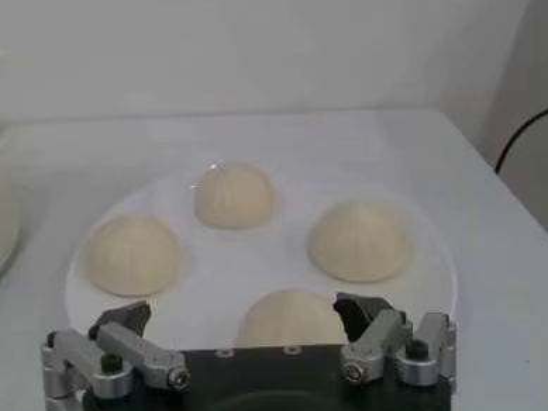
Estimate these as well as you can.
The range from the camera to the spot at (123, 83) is 0.686 metres.
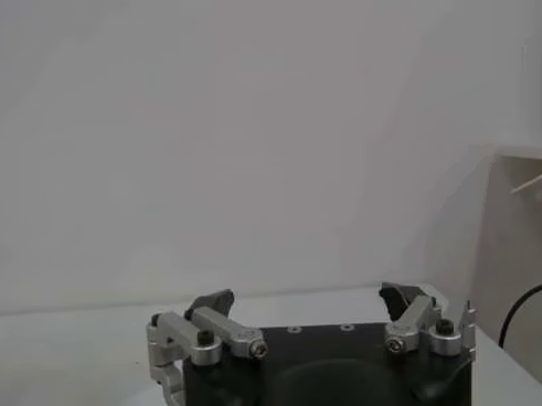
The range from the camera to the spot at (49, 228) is 0.554 metres.
